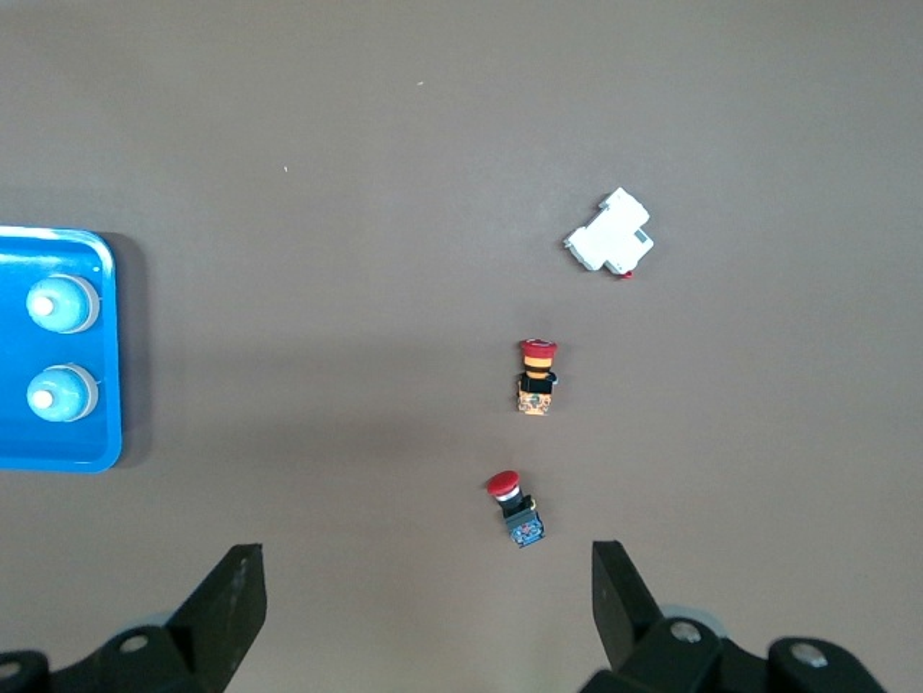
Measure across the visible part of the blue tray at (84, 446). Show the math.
True size: about 26.2 cm
Opposite edges: (61, 230), (61, 471)
Size in pixels = 471 - 230 = 241 px
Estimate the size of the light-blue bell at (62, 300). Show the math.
True size: about 6.1 cm
Opposite edges: (62, 275), (62, 332)
Size in pixels = 332 - 275 = 57 px
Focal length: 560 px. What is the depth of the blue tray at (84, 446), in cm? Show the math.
Depth = focal length * true size / size in pixels = 560 * 26.2 / 241 = 60.9 cm
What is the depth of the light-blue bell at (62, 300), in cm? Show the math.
Depth = focal length * true size / size in pixels = 560 * 6.1 / 57 = 59.9 cm
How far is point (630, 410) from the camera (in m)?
0.61
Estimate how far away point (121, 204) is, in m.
0.60
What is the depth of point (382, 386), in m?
0.62
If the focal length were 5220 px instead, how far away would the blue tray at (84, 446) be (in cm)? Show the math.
Depth = focal length * true size / size in pixels = 5220 * 26.2 / 241 = 567.5 cm
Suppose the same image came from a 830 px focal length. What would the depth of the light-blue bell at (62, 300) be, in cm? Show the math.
Depth = focal length * true size / size in pixels = 830 * 6.1 / 57 = 88.8 cm
